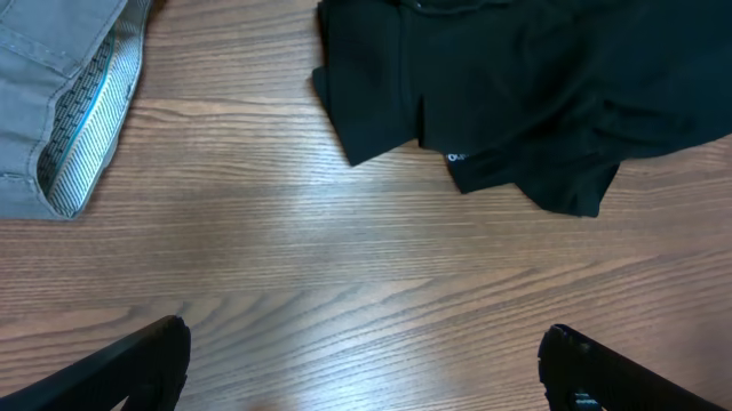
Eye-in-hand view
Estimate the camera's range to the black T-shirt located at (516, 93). It's 13.8 inches away.
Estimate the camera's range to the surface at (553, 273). It's 14.7 inches away.
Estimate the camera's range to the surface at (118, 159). It's 11.1 inches away.
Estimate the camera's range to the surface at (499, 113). It's 13.7 inches away.
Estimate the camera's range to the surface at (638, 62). It's 14.7 inches away.
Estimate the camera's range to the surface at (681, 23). It's 14.9 inches away.
